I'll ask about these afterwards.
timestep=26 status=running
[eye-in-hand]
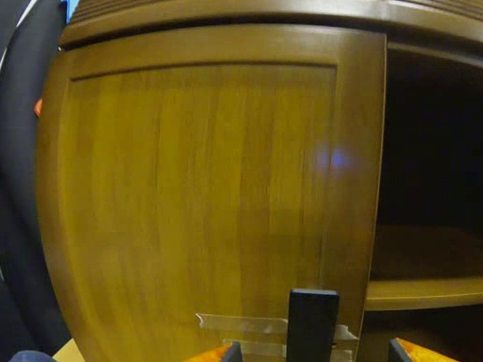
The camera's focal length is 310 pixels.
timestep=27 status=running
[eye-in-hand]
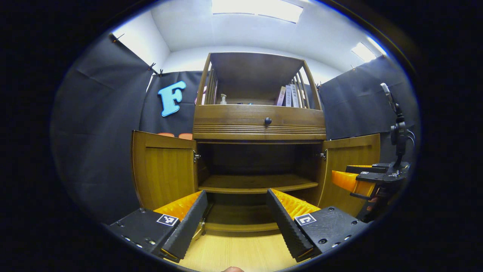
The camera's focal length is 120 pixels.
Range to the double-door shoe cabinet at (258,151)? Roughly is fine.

760 mm.

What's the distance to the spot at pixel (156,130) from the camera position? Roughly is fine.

767 mm.

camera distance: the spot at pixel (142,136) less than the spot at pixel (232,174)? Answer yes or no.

Yes.

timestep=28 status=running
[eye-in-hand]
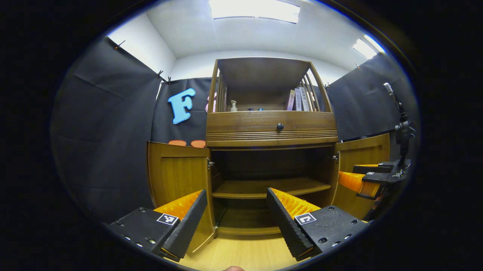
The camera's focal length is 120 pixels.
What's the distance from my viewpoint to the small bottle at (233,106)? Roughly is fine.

796 mm.

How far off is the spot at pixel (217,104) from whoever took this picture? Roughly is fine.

583 mm.

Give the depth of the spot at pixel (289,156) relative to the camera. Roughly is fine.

737 mm.

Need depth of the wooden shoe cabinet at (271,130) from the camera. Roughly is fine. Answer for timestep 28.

425 mm.

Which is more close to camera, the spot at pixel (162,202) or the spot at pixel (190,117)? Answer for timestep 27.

The spot at pixel (162,202).

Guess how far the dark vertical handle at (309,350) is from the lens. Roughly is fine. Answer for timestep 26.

156 mm.

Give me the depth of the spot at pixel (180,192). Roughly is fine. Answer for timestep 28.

261 mm.

